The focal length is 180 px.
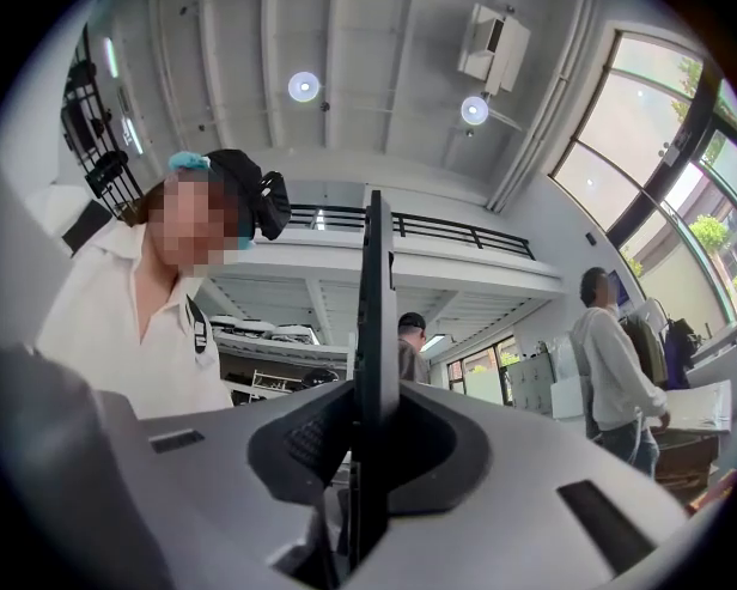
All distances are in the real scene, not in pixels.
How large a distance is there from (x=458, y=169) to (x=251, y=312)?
6070mm

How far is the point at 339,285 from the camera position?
2630 millimetres

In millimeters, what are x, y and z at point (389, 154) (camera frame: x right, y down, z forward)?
(514, -3461, 3781)

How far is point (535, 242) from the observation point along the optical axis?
8.740 ft

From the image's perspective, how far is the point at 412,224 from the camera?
8.723 ft

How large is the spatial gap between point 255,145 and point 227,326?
523.0 centimetres

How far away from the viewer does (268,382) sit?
5.484 m

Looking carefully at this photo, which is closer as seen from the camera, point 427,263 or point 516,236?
point 427,263

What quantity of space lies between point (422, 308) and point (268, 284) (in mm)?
2621

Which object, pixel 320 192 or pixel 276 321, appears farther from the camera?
pixel 320 192

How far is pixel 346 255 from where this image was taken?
1969mm

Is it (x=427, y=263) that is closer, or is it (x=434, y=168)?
(x=427, y=263)

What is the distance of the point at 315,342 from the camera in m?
1.772

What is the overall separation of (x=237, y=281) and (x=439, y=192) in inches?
173.84

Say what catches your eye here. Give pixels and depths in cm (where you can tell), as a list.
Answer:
- balcony railing (452, 236): 274.8 cm
- standing person (614, 350)

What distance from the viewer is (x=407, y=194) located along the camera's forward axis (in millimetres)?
3509

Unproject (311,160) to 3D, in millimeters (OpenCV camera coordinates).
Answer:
(-1451, -3400, 3850)

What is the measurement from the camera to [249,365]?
18.504 ft
